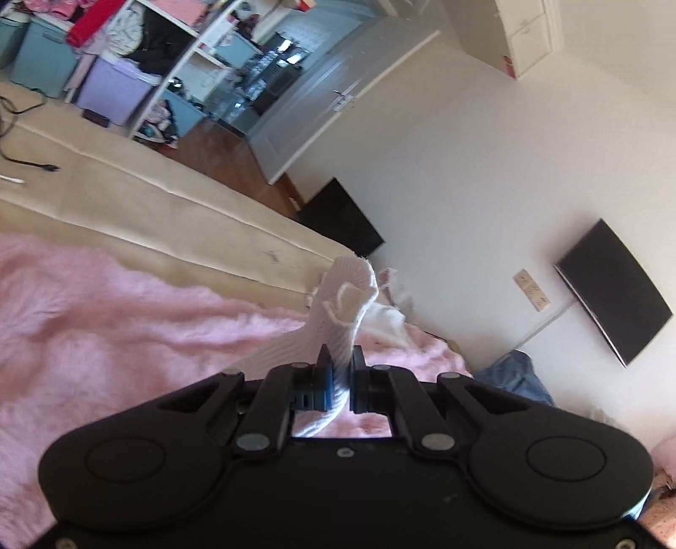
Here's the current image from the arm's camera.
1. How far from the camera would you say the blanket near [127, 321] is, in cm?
about 25.6 cm
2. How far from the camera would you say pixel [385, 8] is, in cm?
about 221.6 cm
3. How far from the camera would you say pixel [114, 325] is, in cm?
about 23.7 cm
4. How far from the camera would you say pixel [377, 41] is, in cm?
about 227.5 cm
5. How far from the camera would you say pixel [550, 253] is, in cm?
about 156.0 cm
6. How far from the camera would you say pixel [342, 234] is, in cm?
about 213.2 cm
